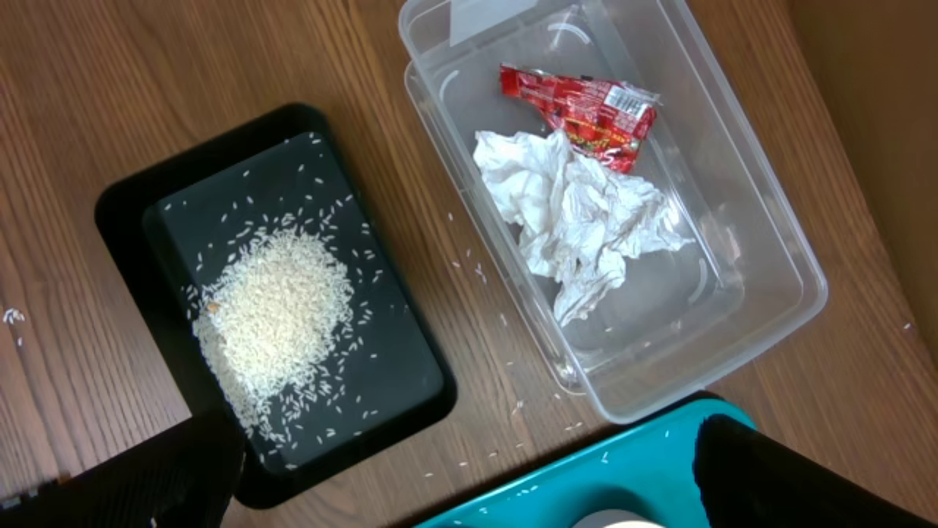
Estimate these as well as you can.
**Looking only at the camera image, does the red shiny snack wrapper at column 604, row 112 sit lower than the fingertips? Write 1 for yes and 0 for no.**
0

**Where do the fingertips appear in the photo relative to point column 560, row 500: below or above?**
above

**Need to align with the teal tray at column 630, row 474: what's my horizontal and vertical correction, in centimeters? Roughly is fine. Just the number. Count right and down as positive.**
(14, 28)

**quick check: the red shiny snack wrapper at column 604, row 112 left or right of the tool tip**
right

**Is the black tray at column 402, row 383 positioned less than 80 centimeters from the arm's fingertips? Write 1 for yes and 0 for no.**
1

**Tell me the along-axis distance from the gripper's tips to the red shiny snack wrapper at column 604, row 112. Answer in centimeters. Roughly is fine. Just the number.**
33

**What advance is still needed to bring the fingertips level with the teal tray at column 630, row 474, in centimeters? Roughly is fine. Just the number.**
22

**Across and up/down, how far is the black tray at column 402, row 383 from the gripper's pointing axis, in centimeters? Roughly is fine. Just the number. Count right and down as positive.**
(-6, 19)

